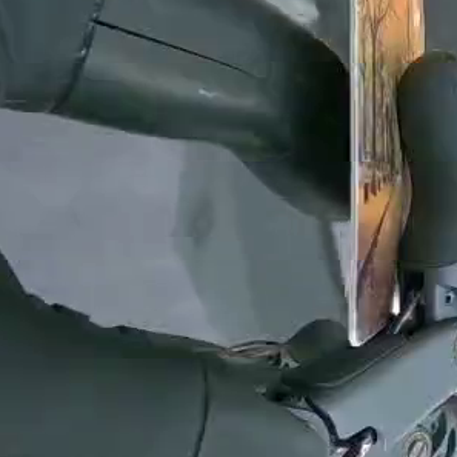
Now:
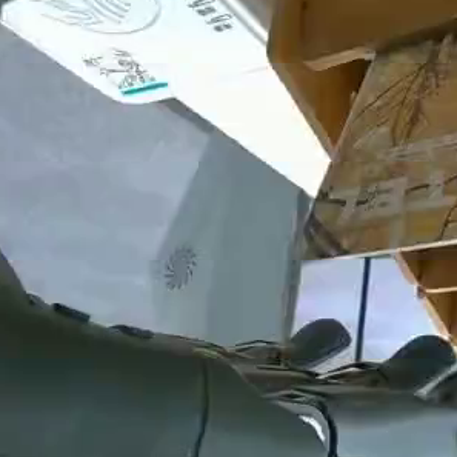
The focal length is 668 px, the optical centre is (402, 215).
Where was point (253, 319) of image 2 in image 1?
[292, 249]
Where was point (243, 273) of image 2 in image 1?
[267, 205]
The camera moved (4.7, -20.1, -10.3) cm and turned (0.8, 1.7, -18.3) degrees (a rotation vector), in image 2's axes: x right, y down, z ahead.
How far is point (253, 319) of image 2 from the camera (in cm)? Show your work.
Same point in image 1: (292, 249)
Lens distortion: small
Without the rotation = (292, 249) rotated by (-0.8, -1.7, 18.3) degrees = (265, 219)
Disparity in y = 219 − 319 = -100 px
Pixels from centre = 219 − 215 = 4 px
Depth = (focal length × move down − pixels from centre × move ahead) ÷ disparity = (668 × (-20.1) − 4 × (-10.3)) ÷ (-100) = (-13426.8 − (-41.2)) ÷ (-100) = -13385.6 ÷ (-100) = 133.9 cm
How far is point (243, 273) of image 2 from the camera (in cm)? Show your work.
Same point in image 1: (267, 205)
Lens distortion: small
Without the rotation = (267, 205) rotated by (-0.8, -1.7, 18.3) degrees = (255, 169)
Disparity in y = 169 − 273 = -104 px
Pixels from centre = 169 − 215 = -46 px
Depth = (focal length × move down − pixels from centre × move ahead) ÷ disparity = (668 × (-20.1) − (-46) × (-10.3)) ÷ (-104) = (-13426.8 − 473.8) ÷ (-104) = -13900.6 ÷ (-104) = 133.7 cm
